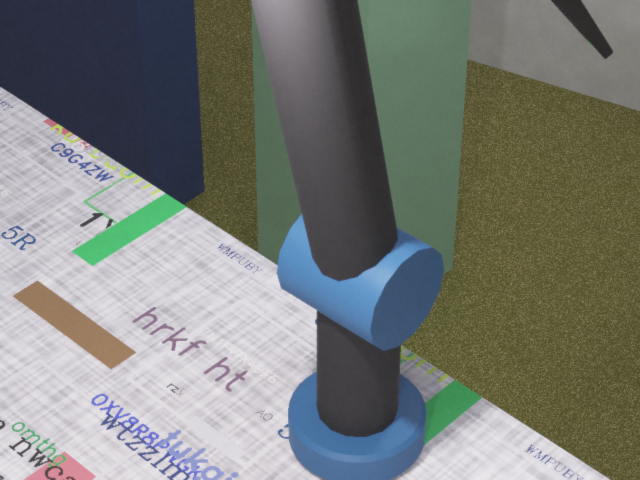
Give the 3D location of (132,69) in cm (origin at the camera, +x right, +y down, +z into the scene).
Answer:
(-31.9, -29.0, 284.6)

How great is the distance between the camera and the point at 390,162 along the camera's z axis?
8.633 ft

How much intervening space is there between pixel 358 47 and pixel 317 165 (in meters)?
0.098

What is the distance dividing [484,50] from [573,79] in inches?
7.71

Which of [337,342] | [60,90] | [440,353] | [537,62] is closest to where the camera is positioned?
[337,342]

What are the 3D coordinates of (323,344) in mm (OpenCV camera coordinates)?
(3, 81, 1294)

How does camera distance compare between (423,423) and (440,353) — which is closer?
(423,423)

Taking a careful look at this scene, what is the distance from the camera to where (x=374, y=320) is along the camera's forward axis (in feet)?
3.999

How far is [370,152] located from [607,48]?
13.63 inches

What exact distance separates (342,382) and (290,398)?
0.287ft

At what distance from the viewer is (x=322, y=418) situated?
1349 mm

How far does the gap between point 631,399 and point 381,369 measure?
1.494 metres

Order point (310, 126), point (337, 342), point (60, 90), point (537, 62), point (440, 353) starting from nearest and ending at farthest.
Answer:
1. point (310, 126)
2. point (337, 342)
3. point (440, 353)
4. point (60, 90)
5. point (537, 62)

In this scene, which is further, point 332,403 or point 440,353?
point 440,353

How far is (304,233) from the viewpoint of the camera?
124.8 centimetres

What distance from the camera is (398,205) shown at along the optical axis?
2711mm

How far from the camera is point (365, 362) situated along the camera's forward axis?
50.59 inches

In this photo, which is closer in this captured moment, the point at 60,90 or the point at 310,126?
the point at 310,126

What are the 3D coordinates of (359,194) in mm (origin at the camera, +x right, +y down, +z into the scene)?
(27, -31, 1155)

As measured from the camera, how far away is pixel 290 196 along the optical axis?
9.068 feet

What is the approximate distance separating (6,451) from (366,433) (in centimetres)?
29.8

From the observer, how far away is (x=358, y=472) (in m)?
1.331

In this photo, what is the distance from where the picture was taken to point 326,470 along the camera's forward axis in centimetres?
133.9
